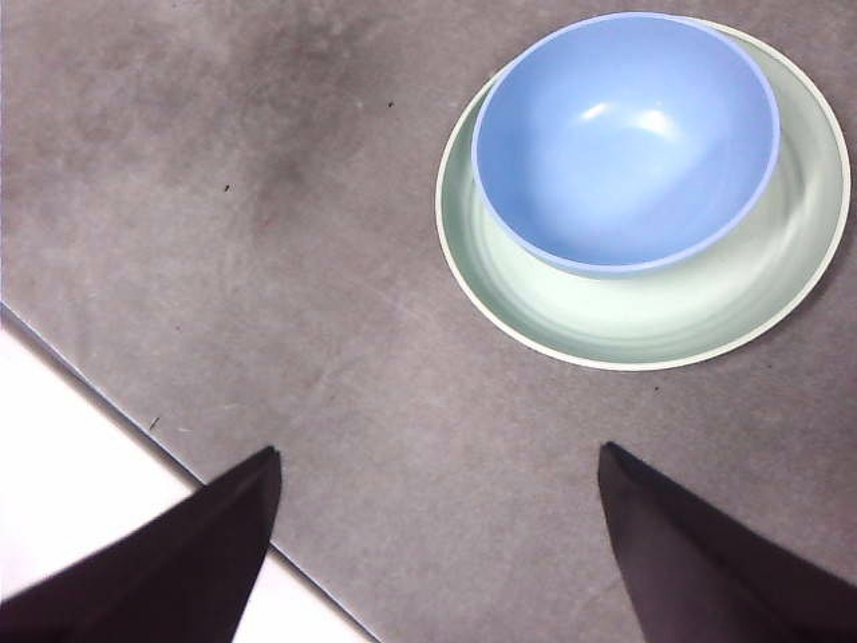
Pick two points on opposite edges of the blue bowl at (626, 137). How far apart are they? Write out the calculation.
Physical size: about 13.8 cm
Opposite edges: (475, 180), (775, 105)
Size in pixels = sqrt((775 - 475)^2 + (180 - 105)^2) = 309 px
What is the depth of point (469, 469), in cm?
31.1
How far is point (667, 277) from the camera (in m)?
0.315
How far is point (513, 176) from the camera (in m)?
0.328
